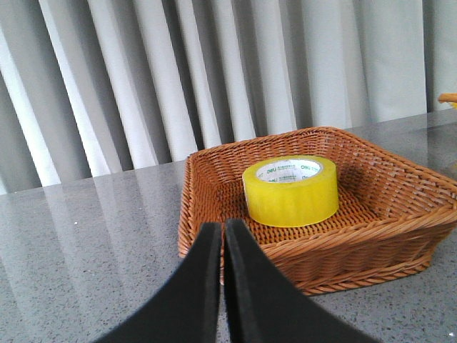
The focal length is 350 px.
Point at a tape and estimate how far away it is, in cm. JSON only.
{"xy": [290, 191], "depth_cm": 37.9}
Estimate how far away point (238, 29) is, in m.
0.73
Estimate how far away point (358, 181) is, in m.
0.45
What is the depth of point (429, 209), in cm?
32.5
